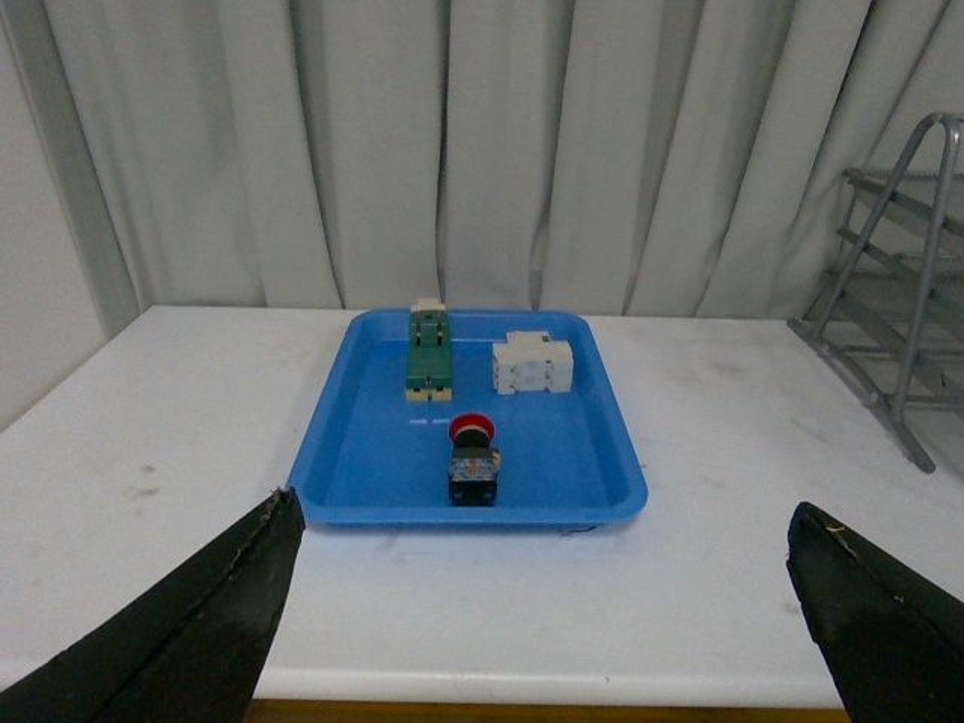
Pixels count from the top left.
(1) Euclidean distance, fingertips → the blue tray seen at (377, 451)?
Solution: 43.5 centimeters
